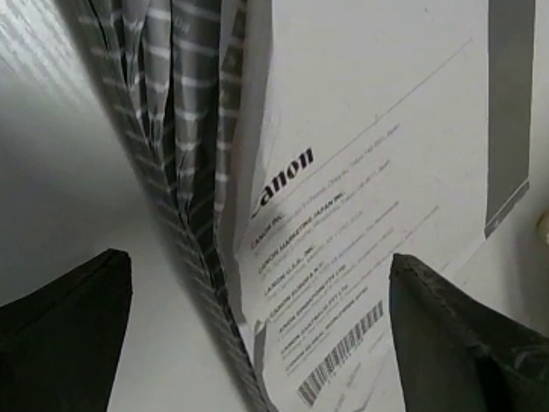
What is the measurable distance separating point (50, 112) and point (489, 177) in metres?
0.221

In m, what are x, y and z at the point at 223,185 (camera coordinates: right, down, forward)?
(-0.013, -0.005, 0.153)

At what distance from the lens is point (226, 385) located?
215mm

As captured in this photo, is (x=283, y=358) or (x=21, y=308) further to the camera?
(x=283, y=358)

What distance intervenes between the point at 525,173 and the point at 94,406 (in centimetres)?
26.8

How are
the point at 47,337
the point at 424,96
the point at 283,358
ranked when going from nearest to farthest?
1. the point at 47,337
2. the point at 283,358
3. the point at 424,96

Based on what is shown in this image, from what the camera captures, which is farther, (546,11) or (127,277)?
(546,11)

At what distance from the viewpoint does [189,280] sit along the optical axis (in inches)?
7.26

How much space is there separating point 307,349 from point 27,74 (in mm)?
140

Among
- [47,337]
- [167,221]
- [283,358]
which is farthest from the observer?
[283,358]

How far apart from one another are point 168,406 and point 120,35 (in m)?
0.123

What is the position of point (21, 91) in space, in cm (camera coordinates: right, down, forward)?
(-5.5, -2.5, 13.0)

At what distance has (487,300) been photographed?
0.356 meters

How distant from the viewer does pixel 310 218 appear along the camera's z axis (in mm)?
209

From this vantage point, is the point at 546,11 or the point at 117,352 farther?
the point at 546,11

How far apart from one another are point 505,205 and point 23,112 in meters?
0.257

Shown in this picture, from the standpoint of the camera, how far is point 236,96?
149 millimetres

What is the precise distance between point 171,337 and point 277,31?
98 millimetres

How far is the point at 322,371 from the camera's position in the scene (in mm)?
231

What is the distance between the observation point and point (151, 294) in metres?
0.176

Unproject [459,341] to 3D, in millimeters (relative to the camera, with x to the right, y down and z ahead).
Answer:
(28, 20, 90)

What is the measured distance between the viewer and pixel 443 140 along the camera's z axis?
25.3 centimetres

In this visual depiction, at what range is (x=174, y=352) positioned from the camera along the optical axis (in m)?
0.190
